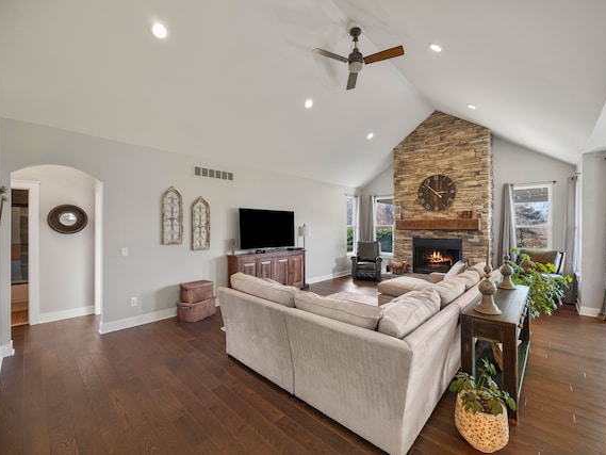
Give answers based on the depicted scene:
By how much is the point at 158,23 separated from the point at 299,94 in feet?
6.65

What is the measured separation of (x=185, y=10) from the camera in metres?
2.79

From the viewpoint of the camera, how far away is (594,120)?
274 centimetres

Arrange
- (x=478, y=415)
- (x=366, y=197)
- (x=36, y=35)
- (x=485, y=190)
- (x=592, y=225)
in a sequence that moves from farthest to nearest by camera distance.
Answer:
(x=366, y=197)
(x=485, y=190)
(x=592, y=225)
(x=36, y=35)
(x=478, y=415)

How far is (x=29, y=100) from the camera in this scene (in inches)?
122

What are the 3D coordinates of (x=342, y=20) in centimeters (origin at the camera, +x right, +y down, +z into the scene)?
(50, -255, 336)

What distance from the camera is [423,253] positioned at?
21.2ft

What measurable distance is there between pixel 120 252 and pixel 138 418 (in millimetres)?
2515

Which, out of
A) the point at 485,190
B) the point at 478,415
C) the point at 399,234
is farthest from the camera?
the point at 399,234

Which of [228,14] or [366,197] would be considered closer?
[228,14]

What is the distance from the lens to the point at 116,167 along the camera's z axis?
3.88 m

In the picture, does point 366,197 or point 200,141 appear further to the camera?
point 366,197

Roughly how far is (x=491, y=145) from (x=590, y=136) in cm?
281

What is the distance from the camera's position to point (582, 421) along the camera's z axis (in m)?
1.90

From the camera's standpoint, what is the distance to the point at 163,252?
4.34m

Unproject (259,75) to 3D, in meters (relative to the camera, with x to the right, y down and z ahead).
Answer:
(-0.58, -2.06, 3.74)

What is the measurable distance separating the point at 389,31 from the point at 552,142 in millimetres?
3293

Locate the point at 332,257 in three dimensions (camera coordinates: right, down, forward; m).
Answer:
(0.84, 0.82, 7.50)

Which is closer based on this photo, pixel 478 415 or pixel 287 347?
pixel 478 415

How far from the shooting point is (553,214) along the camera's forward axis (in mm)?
5335

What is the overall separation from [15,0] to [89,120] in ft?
4.30

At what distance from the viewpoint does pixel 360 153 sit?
658 centimetres

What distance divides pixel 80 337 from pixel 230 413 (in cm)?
279
